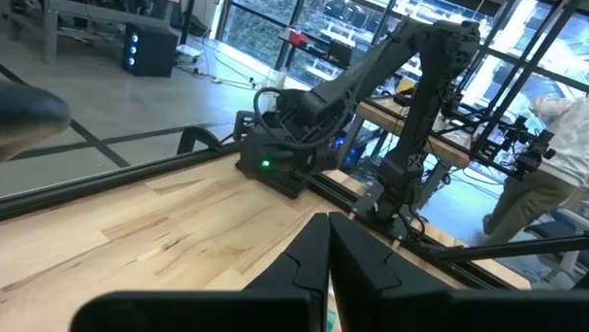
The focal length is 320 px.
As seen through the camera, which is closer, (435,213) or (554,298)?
(554,298)

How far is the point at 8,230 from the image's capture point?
37.3cm

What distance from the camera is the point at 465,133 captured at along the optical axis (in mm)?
2176

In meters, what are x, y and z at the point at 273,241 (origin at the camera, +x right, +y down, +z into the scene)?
(-0.035, 0.126, 0.528)

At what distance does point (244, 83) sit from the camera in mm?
4553

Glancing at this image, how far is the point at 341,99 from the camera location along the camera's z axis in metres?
0.461

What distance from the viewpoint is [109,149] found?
202.6 centimetres

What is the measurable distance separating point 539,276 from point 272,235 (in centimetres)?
272.6

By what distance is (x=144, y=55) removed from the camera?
10.743 feet

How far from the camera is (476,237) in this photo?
8.975ft

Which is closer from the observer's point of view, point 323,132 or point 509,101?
point 323,132

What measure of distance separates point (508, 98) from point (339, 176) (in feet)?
4.491

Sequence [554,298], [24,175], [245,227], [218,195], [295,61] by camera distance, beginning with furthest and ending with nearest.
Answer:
[295,61]
[24,175]
[218,195]
[245,227]
[554,298]

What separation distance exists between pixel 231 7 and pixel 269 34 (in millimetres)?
832

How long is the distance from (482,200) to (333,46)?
267.9 centimetres

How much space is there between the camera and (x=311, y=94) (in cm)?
48.2

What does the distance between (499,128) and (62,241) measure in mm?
2307

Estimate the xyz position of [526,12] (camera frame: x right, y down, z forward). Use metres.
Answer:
(2.564, -1.700, 3.377)

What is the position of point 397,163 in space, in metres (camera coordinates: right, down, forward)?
(0.203, -0.005, 0.615)

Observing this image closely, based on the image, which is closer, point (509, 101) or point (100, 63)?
point (509, 101)

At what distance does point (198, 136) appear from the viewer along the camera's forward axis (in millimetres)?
696

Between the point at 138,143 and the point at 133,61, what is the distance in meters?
1.455

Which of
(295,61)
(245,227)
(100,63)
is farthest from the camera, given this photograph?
(295,61)
